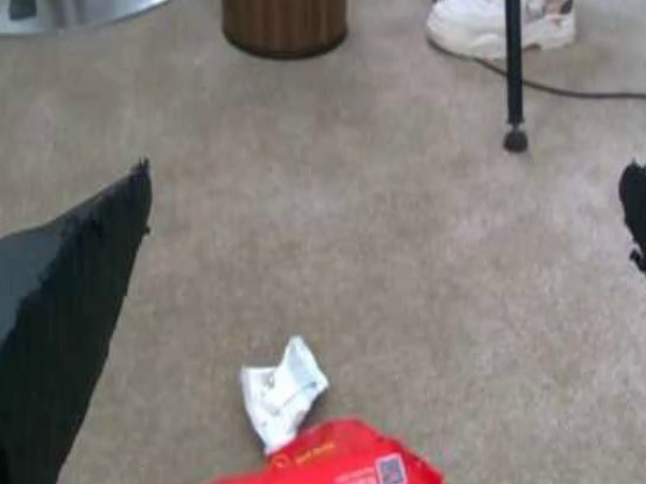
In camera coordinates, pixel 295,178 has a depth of 29.5 in.
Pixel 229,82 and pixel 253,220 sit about 10.8 in from each other.
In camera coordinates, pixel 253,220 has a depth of 27.4 in.
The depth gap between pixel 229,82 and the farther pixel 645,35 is 6.5 in.
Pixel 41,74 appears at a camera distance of 35.7 in.
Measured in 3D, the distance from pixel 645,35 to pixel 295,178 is 30.1 in.
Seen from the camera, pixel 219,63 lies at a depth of 37.1 in.
